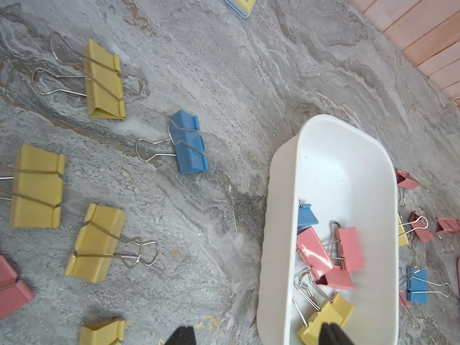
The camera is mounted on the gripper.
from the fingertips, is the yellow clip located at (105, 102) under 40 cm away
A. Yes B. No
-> A
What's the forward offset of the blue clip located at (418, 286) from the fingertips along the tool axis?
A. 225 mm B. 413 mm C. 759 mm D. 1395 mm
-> A
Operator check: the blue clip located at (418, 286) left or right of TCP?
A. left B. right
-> B
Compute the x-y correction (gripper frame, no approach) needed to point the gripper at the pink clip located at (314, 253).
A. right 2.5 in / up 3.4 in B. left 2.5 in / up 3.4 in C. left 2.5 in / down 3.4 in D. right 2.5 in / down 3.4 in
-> D
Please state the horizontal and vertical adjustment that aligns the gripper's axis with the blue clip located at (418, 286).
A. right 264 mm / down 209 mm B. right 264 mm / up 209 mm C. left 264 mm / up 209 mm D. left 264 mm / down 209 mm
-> A
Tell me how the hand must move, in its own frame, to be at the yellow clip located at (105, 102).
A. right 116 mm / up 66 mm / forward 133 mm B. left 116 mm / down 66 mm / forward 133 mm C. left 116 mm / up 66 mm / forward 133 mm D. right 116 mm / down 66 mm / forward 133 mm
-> C
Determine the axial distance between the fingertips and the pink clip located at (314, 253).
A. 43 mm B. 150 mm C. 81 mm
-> B
